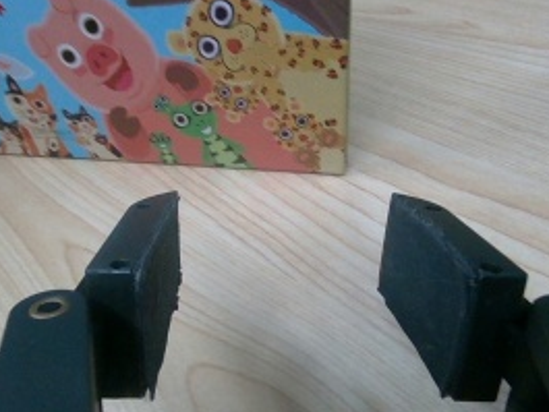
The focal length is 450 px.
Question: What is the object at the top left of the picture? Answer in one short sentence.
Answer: It is a colorful box or book decorated with cartoon animals, including a pink pig.

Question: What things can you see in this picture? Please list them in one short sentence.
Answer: I can see a colorful box or book with cartoon animals, a wood-grain surface, and two dark gripper fingers.

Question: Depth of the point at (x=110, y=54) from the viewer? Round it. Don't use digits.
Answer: seventeen centimetres

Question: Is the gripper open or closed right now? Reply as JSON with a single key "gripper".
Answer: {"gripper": "open"}

